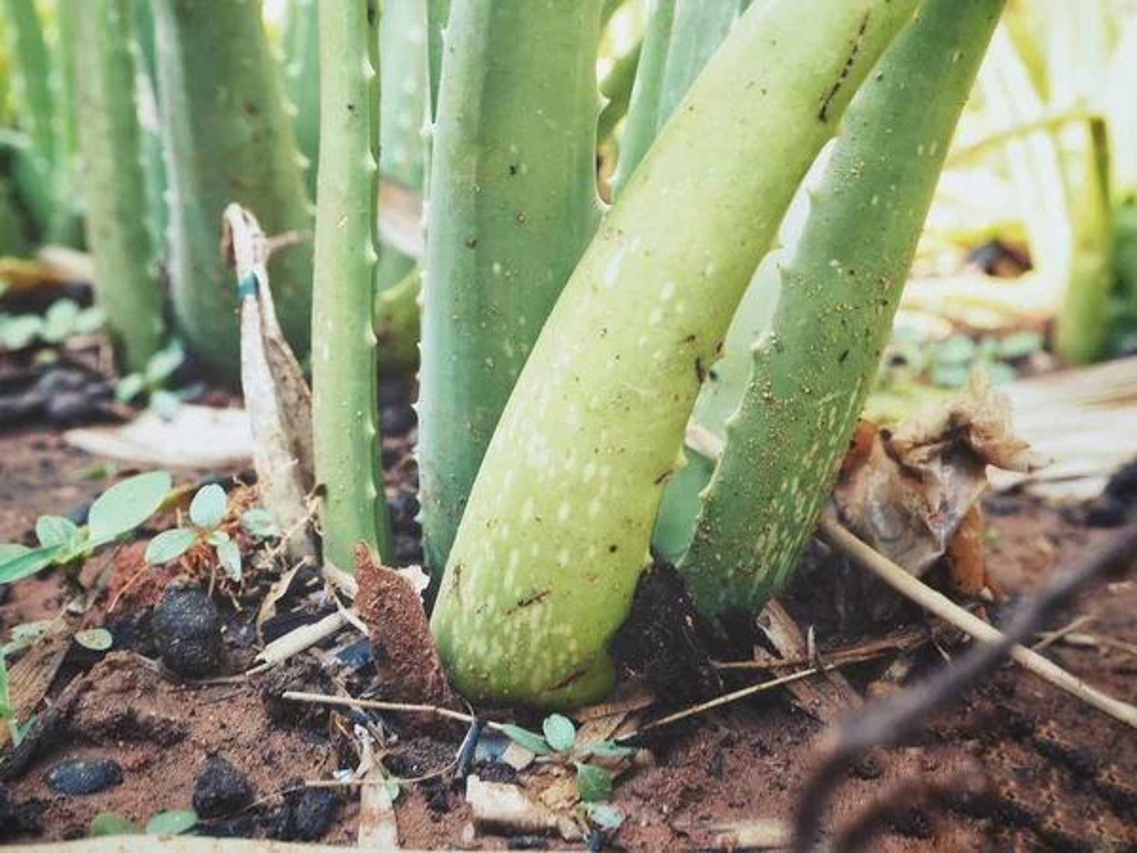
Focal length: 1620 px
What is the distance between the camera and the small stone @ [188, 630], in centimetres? 49.1 cm.
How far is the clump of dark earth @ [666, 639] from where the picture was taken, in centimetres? 47.7 cm.
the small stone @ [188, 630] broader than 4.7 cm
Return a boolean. False
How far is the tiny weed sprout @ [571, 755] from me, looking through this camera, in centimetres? 46.7 cm.
